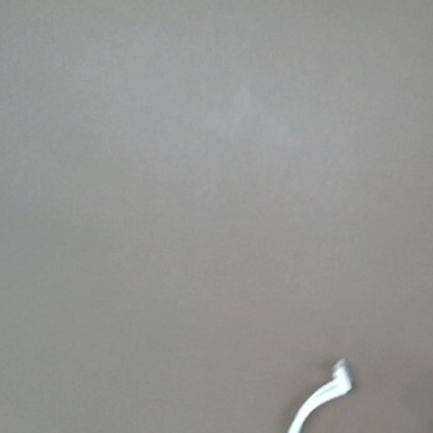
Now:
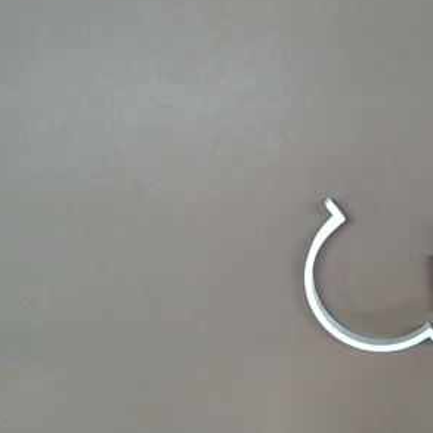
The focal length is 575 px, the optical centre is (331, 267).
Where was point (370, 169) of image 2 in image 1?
[390, 347]
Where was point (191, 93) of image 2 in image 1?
[242, 214]
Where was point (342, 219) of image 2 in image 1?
[347, 387]
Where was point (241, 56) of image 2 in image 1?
[302, 197]
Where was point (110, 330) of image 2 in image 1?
[83, 407]
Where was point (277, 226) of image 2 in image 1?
[280, 368]
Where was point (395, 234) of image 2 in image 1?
[394, 417]
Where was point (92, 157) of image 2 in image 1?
[126, 239]
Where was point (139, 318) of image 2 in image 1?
[116, 406]
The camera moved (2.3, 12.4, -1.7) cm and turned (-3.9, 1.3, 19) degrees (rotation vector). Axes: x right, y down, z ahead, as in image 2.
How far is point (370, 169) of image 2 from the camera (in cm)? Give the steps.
Same point in image 1: (390, 347)
Lens distortion: small
Without the rotation = (390, 347) rotated by (3.9, -1.3, -19) degrees = (393, 287)
Shift in y = 287 - 169 = 118 px
Pixels from centre = 287 - 267 = 20 px
Depth = (focal length * move down - pixels from centre * move ahead) / shift = (575 * 12.4 - 20 * (-1.7)) / 118 = (7130 - (-34)) / 118 = 7164 / 118 = 60.7 cm
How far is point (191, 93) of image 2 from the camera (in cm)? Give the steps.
Same point in image 1: (242, 214)
Lens distortion: small
Without the rotation = (242, 214) rotated by (3.9, -1.3, -19) degrees = (209, 209)
Shift in y = 209 - 93 = 116 px
Pixels from centre = 209 - 267 = -58 px
Depth = (focal length * move down - pixels from centre * move ahead) / shift = (575 * 12.4 - (-58) * (-1.7)) / 116 = (7130 - 98.6) / 116 = 7031.4 / 116 = 60.6 cm
